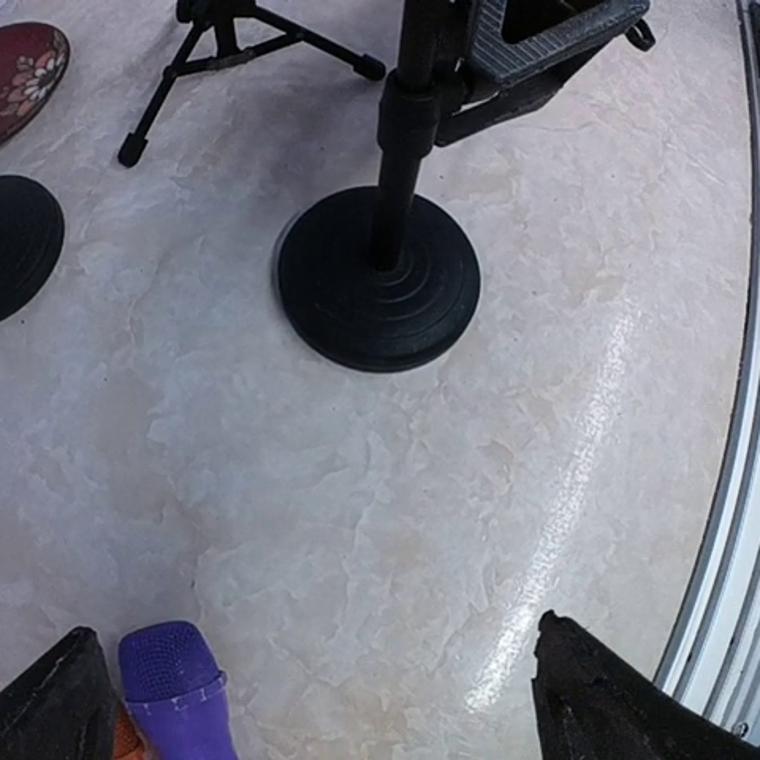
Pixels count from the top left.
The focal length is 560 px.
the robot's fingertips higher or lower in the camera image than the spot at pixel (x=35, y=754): higher
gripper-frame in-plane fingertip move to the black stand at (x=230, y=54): left: 0.059 m; up: 0.141 m
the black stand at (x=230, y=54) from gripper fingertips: 0.380 m
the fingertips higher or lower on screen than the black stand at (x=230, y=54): lower
